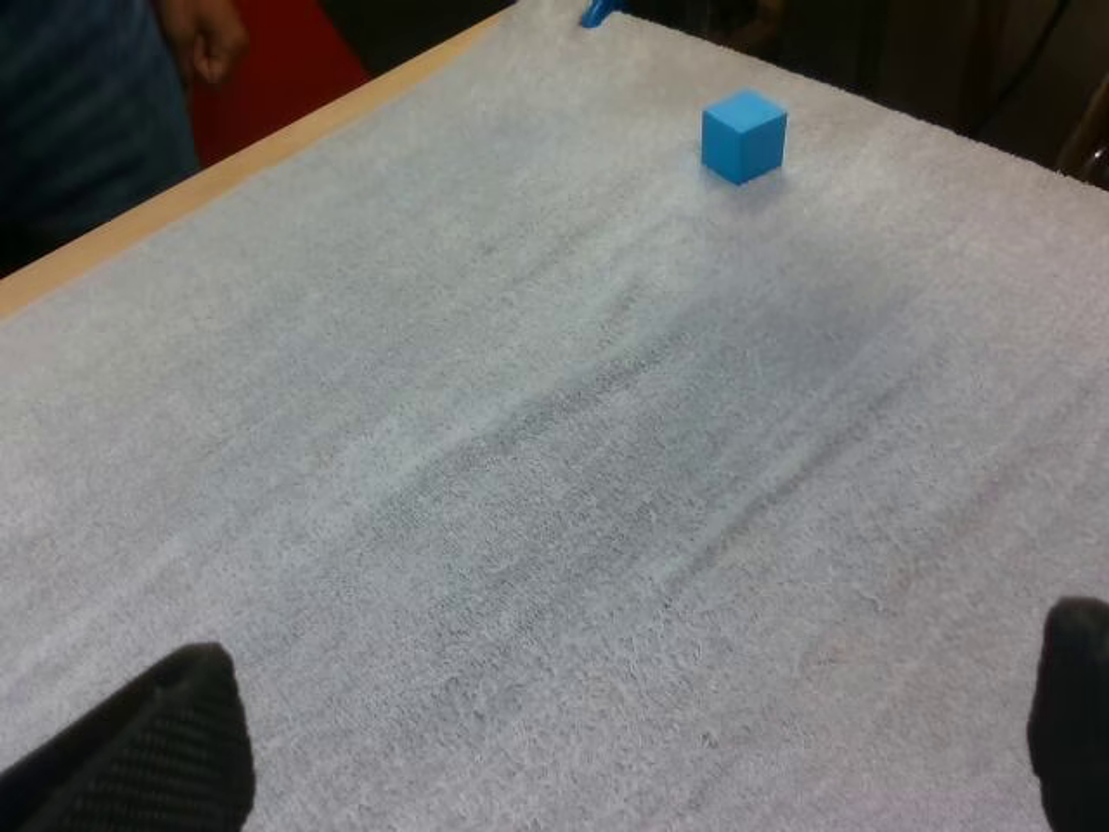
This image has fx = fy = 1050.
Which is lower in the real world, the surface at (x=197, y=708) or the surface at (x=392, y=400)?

The surface at (x=392, y=400) is lower.

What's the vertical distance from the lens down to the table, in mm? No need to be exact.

It's 410 mm up.

